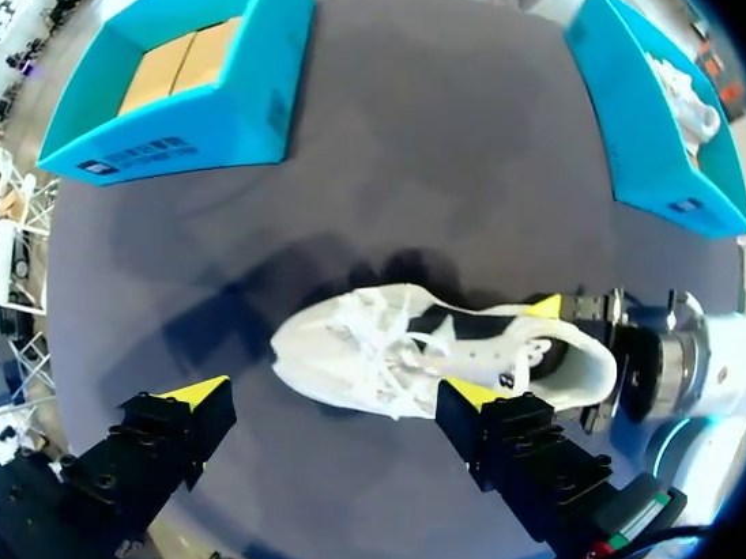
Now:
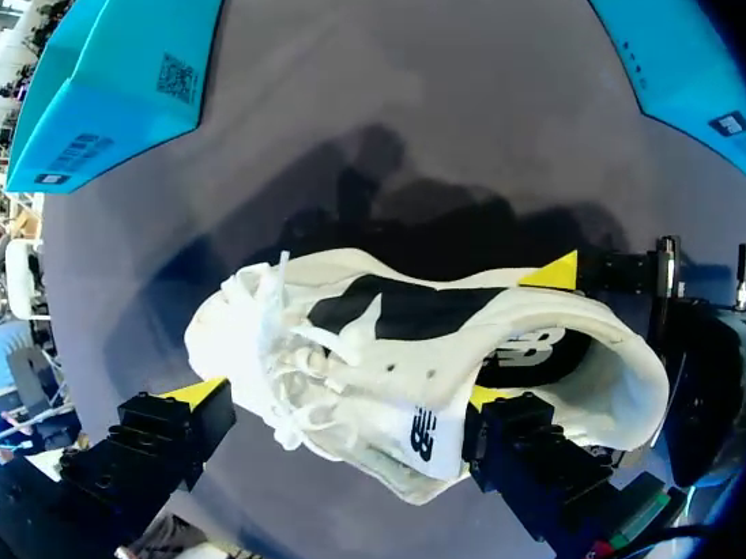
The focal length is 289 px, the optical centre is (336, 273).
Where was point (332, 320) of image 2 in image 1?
[422, 328]
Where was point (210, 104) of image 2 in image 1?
[296, 142]
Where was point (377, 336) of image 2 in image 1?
[457, 338]
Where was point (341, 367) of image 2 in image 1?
[437, 358]
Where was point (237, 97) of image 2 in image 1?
[324, 145]
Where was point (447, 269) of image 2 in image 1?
[471, 303]
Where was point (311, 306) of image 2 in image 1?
[404, 320]
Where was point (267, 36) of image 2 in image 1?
[352, 96]
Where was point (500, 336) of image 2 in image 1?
[524, 336]
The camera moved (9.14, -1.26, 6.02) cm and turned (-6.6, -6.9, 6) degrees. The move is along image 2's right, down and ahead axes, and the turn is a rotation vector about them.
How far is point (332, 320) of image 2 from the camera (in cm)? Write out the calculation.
Same point in image 1: (422, 328)
Lens distortion: small
With the camera's turn undone = (422, 328) rotated by (6.6, 6.9, -6) degrees = (464, 284)
Parallax in x = 464 − 332 = 132 px
Pixels from centre = 464 − 336 = 128 px
Depth = (focal length × move right − pixels from centre × move ahead) ÷ parallax = (289 × 9.14 − 128 × 6.02) ÷ 132 = (2641.46 − 770.56) ÷ 132 = 1870.9 ÷ 132 = 14.2 cm
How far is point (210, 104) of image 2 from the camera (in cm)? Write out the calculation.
Same point in image 1: (296, 142)
Lens distortion: too large to triangulate
Depth ≈ 21.8 cm
